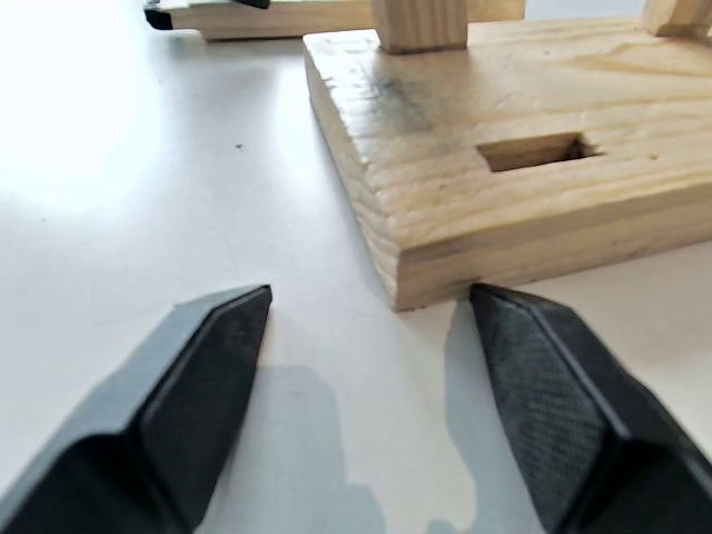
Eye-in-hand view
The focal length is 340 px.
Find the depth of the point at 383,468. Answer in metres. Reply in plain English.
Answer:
The camera is separated from the point at 383,468 by 0.075 metres.
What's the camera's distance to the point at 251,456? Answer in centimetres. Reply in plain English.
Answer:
The point at 251,456 lies at roughly 7.7 centimetres from the camera.
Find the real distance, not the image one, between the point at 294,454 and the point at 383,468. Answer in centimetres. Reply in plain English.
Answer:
The distance of the point at 294,454 from the point at 383,468 is about 2.0 centimetres.
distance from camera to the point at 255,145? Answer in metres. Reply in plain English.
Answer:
From where the picture was taken, the point at 255,145 is about 0.148 metres away.
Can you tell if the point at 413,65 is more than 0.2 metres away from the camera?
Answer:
Nope.
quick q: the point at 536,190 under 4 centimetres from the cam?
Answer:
Nope.
